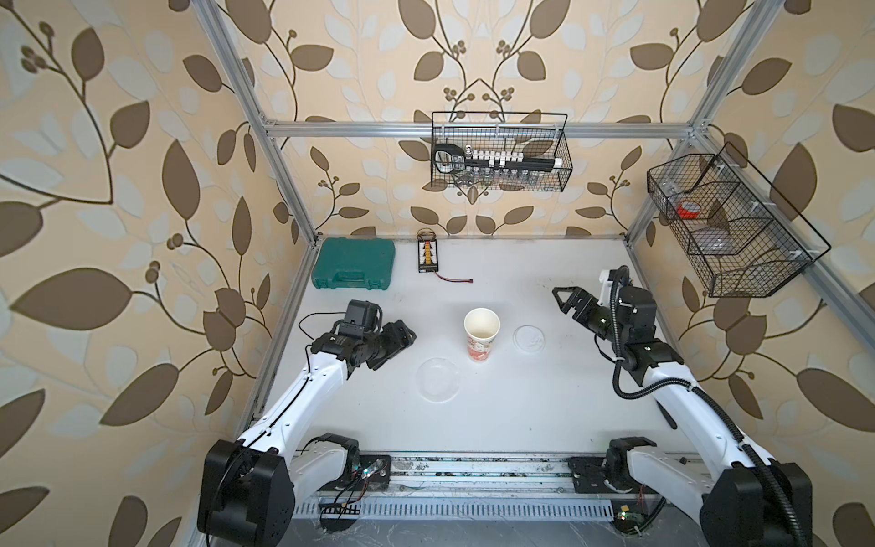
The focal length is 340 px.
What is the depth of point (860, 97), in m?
0.571
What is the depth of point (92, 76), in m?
0.525
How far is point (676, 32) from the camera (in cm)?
77.8
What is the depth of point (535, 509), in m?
0.717
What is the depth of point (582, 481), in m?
0.743
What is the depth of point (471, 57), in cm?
81.5
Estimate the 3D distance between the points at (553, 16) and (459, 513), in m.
1.108
